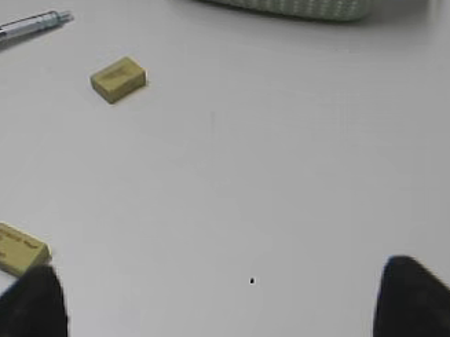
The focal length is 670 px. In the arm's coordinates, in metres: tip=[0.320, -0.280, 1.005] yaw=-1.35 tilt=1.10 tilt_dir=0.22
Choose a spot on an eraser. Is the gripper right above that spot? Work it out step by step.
Eraser: at (14, 246)
Where the gripper would land: below the image
Error right in the image: about -0.113 m
Error up in the image: about 0.146 m
Image right, in the arm's axes = (cos(yaw), sin(yaw)) = (cos(-1.35), sin(-1.35)) = (0.219, -0.976)
Image up, in the arm's axes = (-sin(yaw), cos(yaw)) = (0.976, 0.219)
Move = error right * image right + error up * image up = -0.113 * (0.219, -0.976) + 0.146 * (0.976, 0.219) = (0.118, 0.142) m
Target = tip + move = (0.320, -0.280) + (0.118, 0.142) = (0.438, -0.138) m
Distance to move = sqrt(0.118^2 + 0.142^2) = 0.185 m
Lined up (within 0.02 m)? 0.185 >= 0.02, so no
